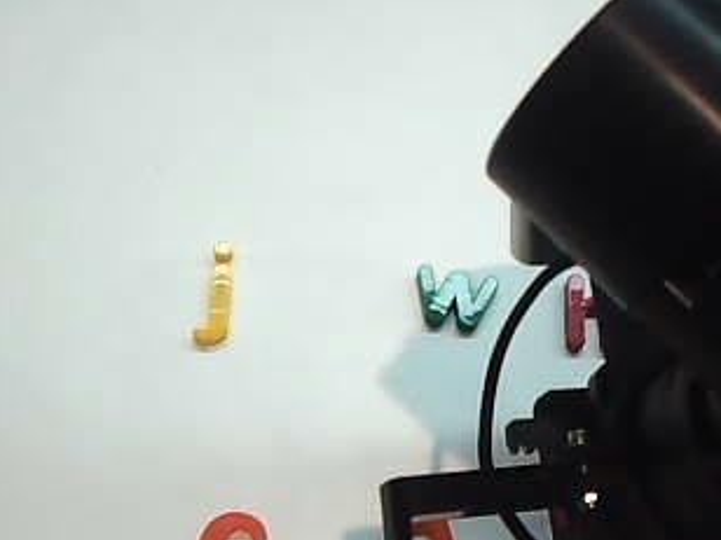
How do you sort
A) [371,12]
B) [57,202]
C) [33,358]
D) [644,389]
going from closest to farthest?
[644,389] → [33,358] → [57,202] → [371,12]

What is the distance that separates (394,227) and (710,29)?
0.27 m

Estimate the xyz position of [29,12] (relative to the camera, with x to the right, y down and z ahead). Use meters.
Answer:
(-0.140, -0.111, 0.480)

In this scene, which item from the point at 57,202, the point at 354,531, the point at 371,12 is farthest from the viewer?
the point at 371,12

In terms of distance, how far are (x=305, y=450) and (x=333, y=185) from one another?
11.3 cm

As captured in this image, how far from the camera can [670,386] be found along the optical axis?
249 mm

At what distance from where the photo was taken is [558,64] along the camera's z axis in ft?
0.58

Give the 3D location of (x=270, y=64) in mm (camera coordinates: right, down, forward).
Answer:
(-39, -90, 471)

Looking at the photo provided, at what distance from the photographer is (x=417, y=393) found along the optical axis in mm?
406

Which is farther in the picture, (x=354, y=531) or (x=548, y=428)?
(x=354, y=531)

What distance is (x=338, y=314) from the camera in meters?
0.42

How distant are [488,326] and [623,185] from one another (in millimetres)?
243

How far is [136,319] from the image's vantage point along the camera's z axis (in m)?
0.42

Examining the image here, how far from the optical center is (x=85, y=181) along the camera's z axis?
1.456ft

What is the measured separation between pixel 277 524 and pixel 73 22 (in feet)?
0.78

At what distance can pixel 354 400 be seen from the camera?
1.327ft

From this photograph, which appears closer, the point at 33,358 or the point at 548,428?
the point at 548,428

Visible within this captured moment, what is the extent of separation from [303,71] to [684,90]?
0.32 meters

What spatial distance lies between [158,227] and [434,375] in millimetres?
125

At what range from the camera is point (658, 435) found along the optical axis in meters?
0.25

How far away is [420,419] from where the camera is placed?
0.40 meters

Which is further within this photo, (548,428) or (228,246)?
(228,246)

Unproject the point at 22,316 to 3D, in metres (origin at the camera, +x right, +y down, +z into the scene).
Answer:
(-0.125, 0.017, 0.418)
